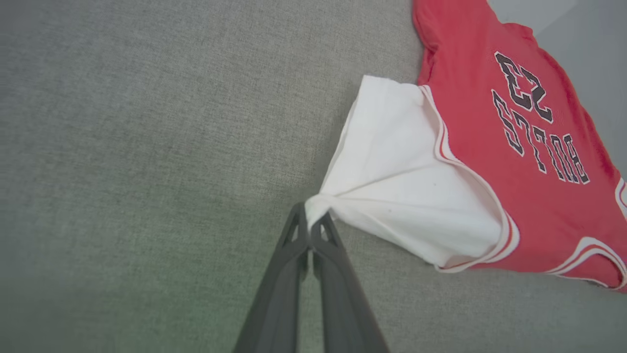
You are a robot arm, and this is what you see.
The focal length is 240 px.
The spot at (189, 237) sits 119mm from the camera.
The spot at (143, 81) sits 133mm from the camera.
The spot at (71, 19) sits 126mm from the camera.
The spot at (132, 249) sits 112mm from the camera.
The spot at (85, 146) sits 117mm from the camera.
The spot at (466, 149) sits 174mm from the camera.
